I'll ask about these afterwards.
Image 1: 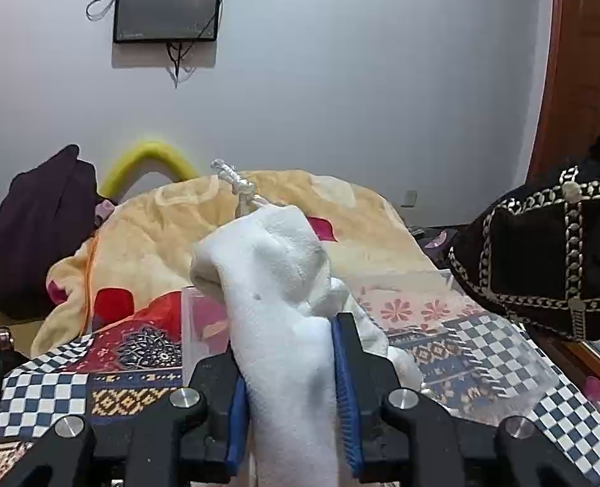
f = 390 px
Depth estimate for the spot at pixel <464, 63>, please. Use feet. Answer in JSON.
{"value_ft": 5.7}

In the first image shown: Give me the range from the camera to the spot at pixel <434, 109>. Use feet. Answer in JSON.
{"value_ft": 5.9}

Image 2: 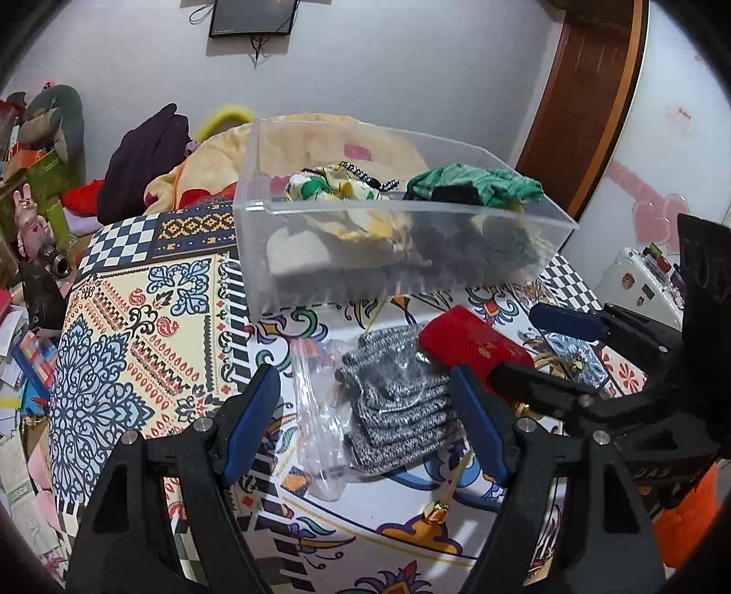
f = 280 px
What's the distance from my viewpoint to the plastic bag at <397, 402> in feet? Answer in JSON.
{"value_ft": 0.4}

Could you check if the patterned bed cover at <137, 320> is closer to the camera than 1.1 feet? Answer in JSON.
{"value": true}

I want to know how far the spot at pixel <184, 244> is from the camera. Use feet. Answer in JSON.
{"value_ft": 0.6}

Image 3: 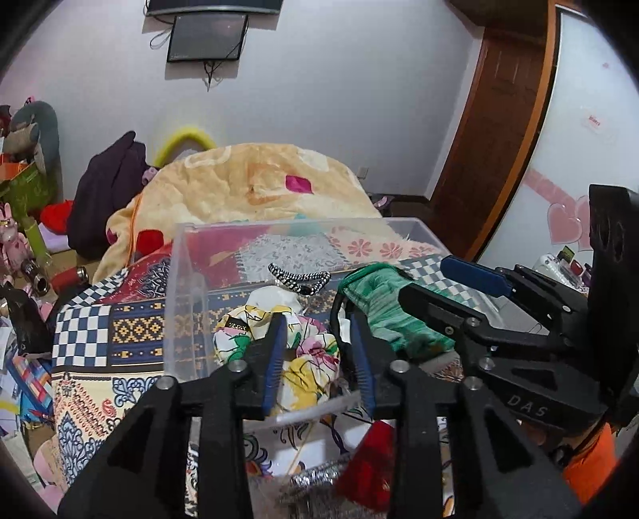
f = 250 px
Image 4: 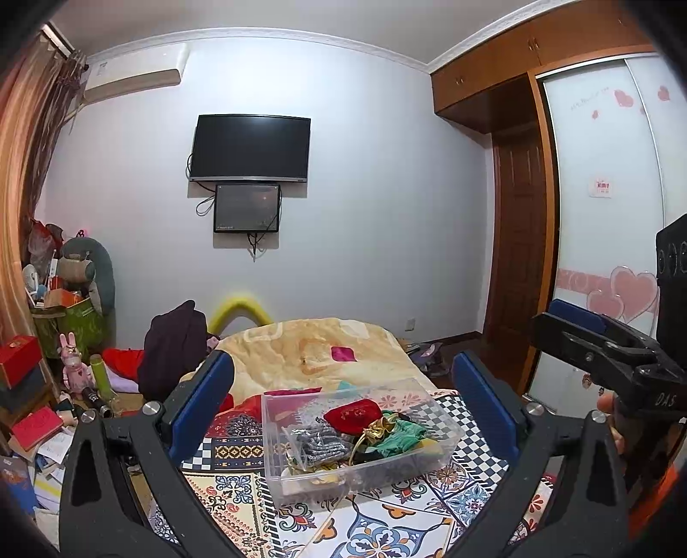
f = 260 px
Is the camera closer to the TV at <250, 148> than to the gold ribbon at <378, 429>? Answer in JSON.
{"value": false}

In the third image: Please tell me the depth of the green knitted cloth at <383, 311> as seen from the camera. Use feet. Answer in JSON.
{"value_ft": 0.5}

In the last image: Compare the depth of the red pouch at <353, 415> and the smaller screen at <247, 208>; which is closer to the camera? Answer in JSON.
{"value": "red pouch"}

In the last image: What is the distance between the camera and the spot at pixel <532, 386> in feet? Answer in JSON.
{"value_ft": 3.9}

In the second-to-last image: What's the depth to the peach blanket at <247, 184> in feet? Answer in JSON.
{"value_ft": 2.1}

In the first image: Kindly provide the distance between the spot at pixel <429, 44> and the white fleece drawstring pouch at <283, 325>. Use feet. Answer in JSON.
{"value_ft": 6.3}

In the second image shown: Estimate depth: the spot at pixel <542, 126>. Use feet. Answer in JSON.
{"value_ft": 5.3}

